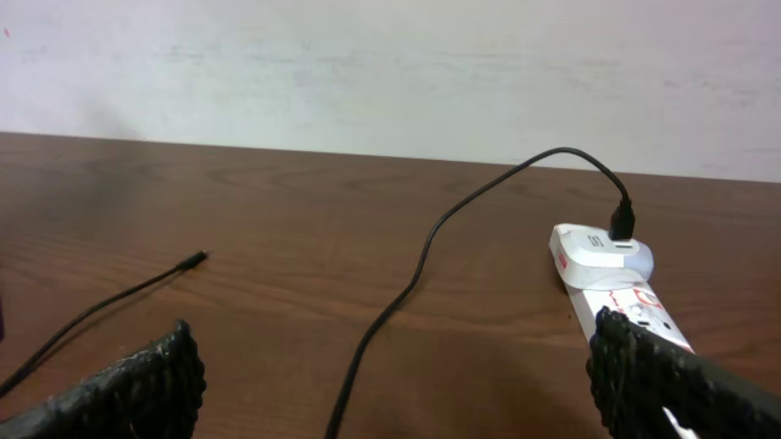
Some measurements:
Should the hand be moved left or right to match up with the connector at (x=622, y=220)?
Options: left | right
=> right
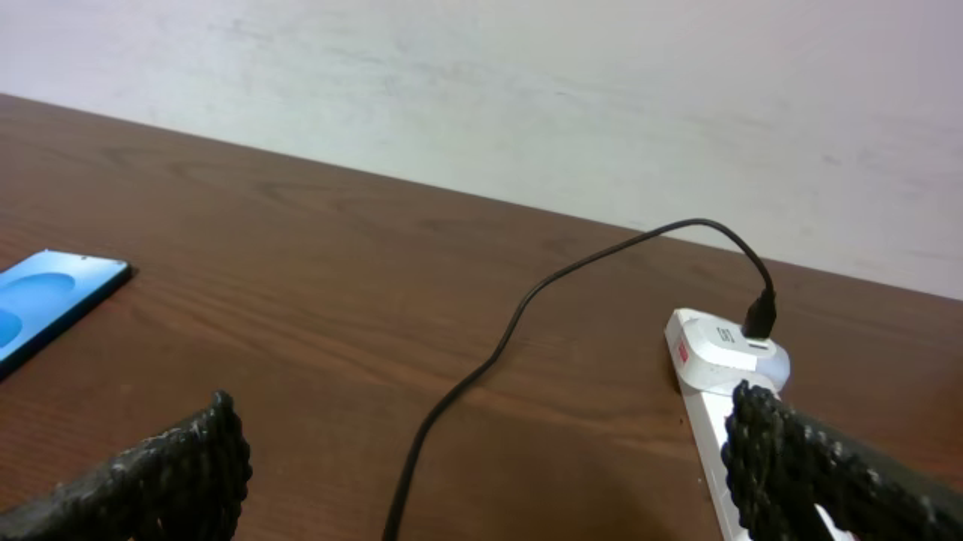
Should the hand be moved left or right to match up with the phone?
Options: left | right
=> left
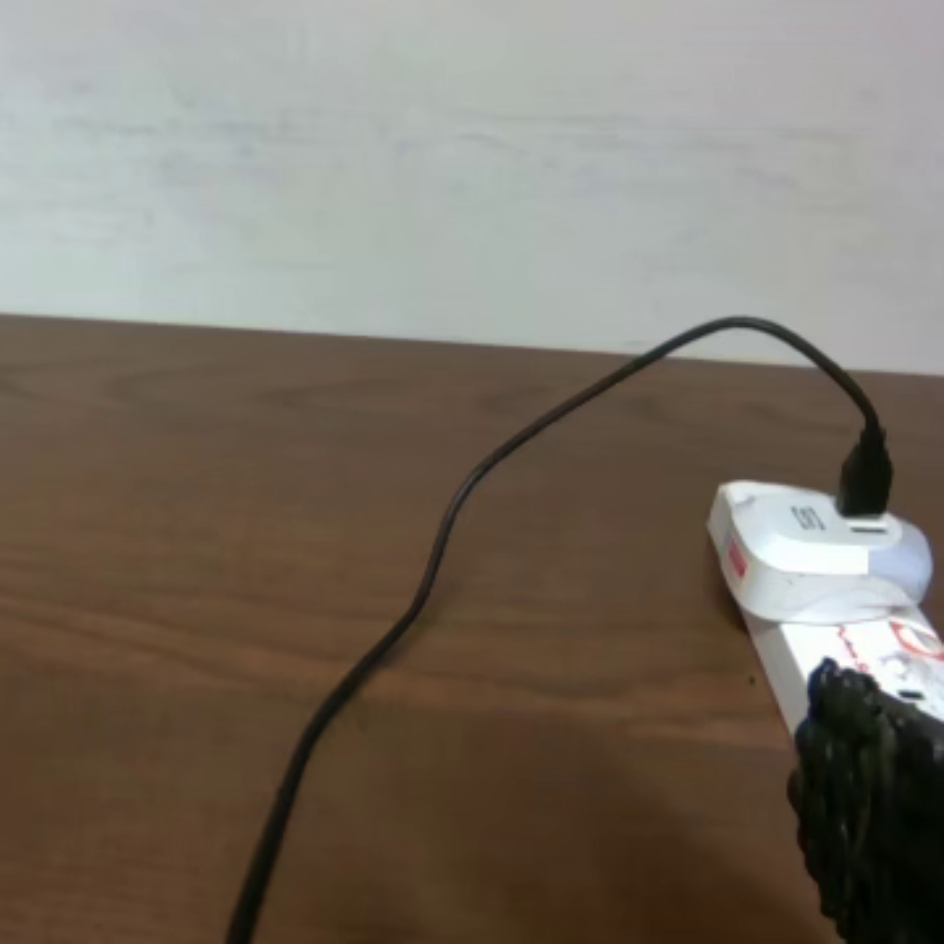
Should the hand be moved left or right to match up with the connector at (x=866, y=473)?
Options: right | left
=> right
